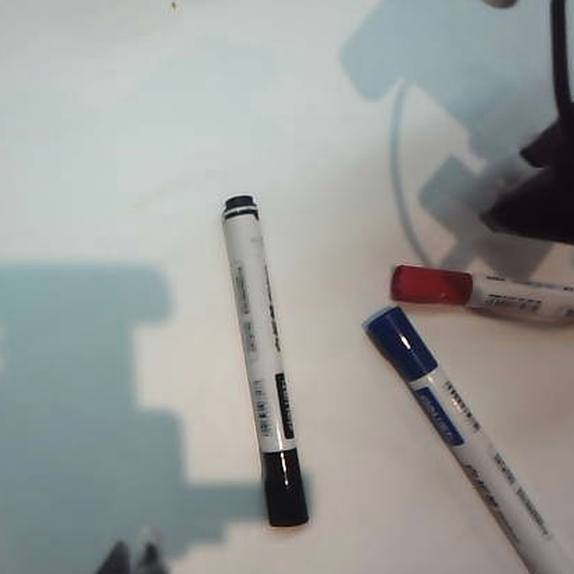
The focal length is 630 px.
Question: To pass between the blue marker at (388, 328) and the black-ended marker at (284, 488) without going around either, which side of the black-ended marker at (284, 488) should the fingers skim past, left or right?
Answer: right

Question: To carry something from the blue marker at (388, 328) over to the black-ended marker at (284, 488), which direction in the camera image does the arm travel, left or right?
Answer: left

Question: To slide the red-ended white marker at (413, 285) to the horizontal centre of the photo, which way should it move, right or left?
Answer: left

